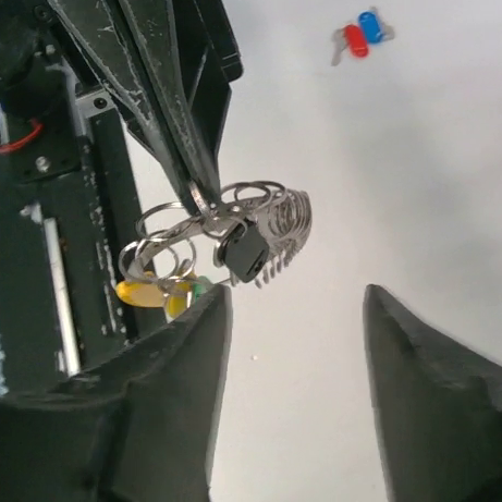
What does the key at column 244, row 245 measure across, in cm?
It measures about 1.8 cm.
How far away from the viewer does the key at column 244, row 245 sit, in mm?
The depth is 178 mm.
